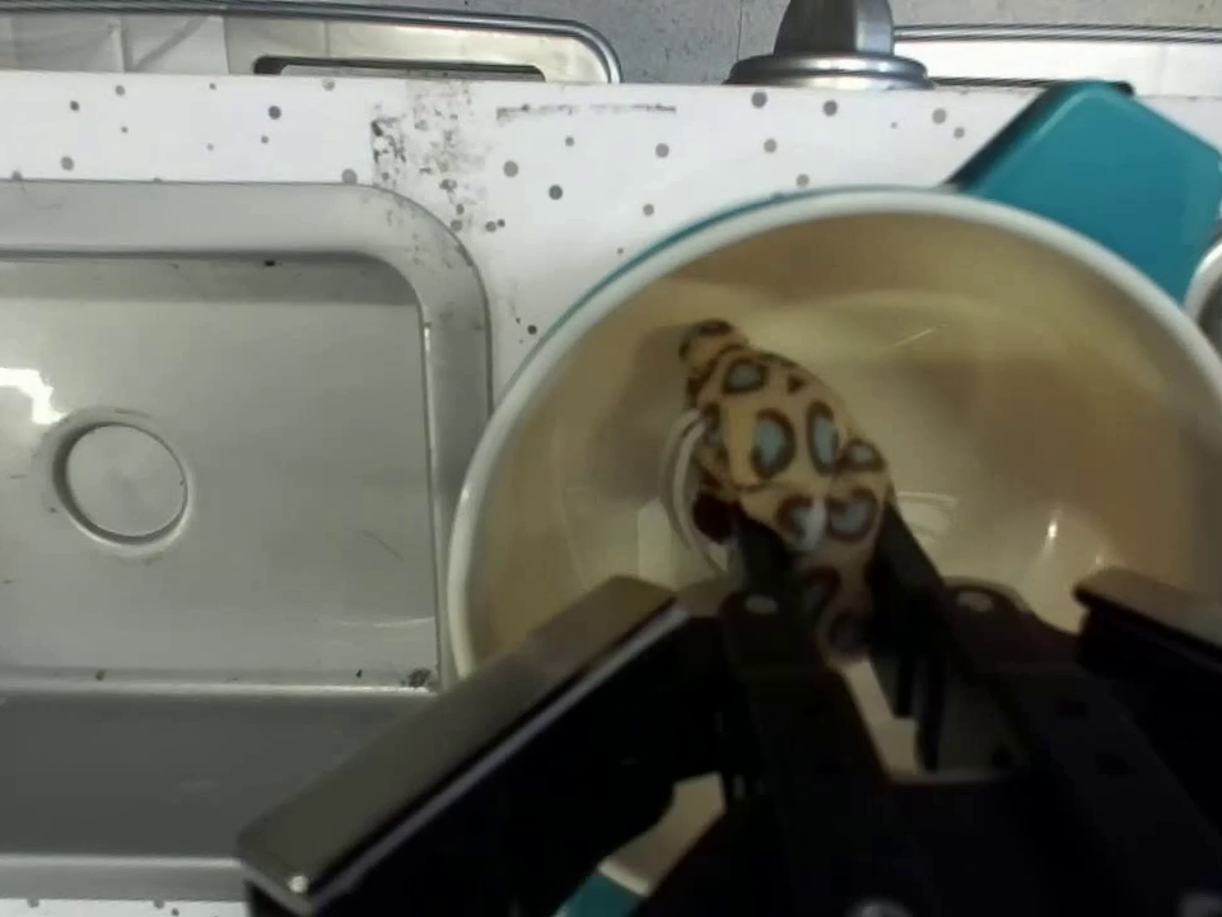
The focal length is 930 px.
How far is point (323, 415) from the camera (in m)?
0.282
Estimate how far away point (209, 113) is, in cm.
19.4
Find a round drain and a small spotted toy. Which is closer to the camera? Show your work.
Round drain: at (122, 479), depth ≈ 29.1 cm
Small spotted toy: at (784, 456), depth ≈ 14.8 cm
Compare the depths: 14.8 < 29.1
Closer: small spotted toy
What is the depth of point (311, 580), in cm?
30.0
